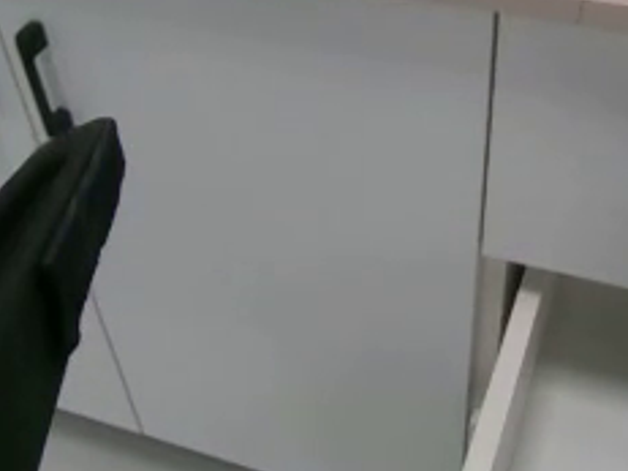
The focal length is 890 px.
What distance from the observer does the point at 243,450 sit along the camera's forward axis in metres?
0.951

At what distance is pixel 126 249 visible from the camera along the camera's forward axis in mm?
791

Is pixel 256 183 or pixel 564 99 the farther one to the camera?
pixel 256 183

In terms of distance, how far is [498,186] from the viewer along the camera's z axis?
592mm

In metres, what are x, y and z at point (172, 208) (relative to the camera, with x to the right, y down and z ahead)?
(-0.113, -0.022, 0.731)

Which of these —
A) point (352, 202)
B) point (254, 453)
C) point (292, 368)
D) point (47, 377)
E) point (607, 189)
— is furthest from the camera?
point (254, 453)

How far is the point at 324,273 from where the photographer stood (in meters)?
0.717

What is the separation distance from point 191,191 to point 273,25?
185 mm

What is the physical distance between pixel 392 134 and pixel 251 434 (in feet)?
1.446

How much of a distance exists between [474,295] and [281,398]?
26.5cm

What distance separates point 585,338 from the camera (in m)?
0.780

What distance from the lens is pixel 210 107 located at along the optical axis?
25.21 inches

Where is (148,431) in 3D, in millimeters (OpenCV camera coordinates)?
(-179, 212, 999)

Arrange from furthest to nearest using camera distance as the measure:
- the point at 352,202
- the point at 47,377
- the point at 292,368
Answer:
the point at 292,368
the point at 352,202
the point at 47,377

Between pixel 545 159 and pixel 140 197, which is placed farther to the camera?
pixel 140 197

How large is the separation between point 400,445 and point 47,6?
0.491 meters

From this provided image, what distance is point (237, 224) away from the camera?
71.4cm

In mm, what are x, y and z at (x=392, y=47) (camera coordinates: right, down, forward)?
(49, -117, 548)

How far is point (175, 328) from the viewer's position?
33.24 inches

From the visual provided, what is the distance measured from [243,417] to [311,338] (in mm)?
171

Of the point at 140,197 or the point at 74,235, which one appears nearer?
the point at 74,235

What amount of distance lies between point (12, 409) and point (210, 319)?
0.726 meters

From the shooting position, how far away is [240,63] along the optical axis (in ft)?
1.975
